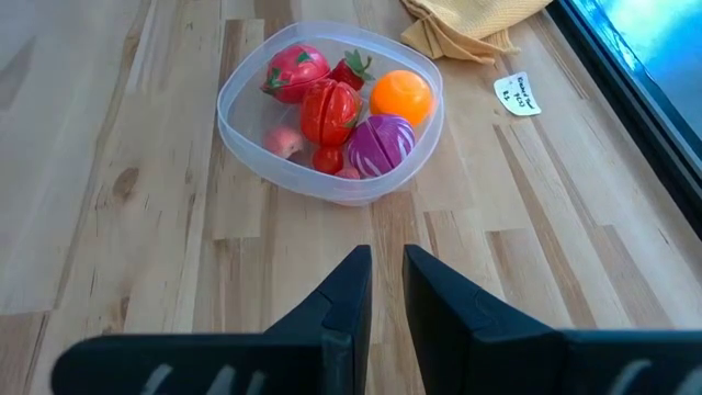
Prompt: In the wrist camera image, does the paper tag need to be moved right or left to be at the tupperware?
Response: left

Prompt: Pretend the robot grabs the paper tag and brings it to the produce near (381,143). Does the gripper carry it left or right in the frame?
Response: left

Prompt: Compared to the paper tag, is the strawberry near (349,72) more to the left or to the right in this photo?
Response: left

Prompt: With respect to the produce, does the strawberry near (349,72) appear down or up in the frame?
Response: up

